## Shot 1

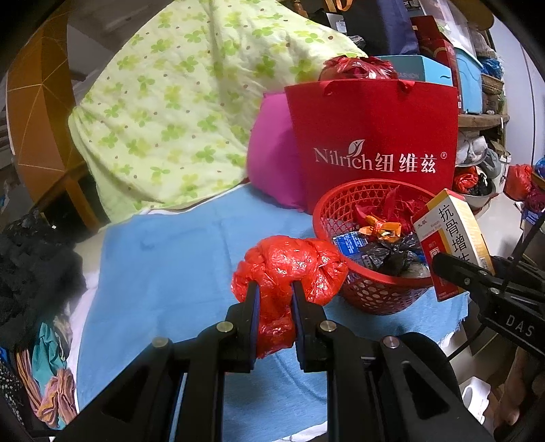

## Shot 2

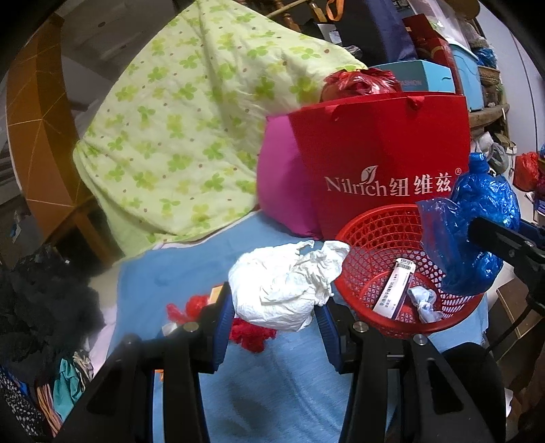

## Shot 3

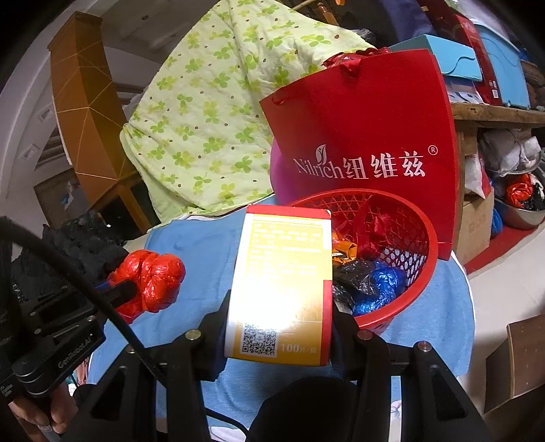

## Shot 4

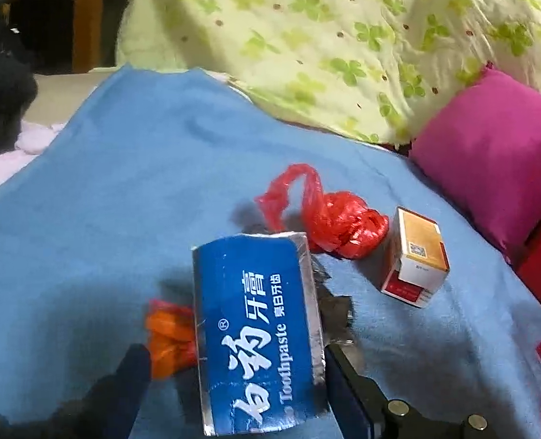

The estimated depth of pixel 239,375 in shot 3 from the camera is 26.4cm.
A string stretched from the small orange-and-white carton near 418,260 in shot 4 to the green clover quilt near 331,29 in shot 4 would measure 81.2cm.
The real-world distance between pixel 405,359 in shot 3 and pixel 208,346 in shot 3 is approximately 7.9cm.
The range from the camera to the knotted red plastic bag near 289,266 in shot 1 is 12.5cm.
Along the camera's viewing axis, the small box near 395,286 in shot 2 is 31.3cm out.
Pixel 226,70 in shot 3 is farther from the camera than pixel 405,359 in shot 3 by 79.0cm.
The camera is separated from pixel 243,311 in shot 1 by 9.1cm.
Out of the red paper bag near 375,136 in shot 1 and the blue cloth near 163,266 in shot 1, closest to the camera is the red paper bag.
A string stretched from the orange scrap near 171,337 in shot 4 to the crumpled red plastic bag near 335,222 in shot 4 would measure 16.3cm.
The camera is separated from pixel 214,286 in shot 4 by 11.1cm.
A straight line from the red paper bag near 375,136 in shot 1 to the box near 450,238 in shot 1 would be 25.0cm long.
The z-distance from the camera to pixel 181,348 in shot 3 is 6.5cm.
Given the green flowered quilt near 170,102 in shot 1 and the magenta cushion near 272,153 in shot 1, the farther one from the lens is the green flowered quilt.
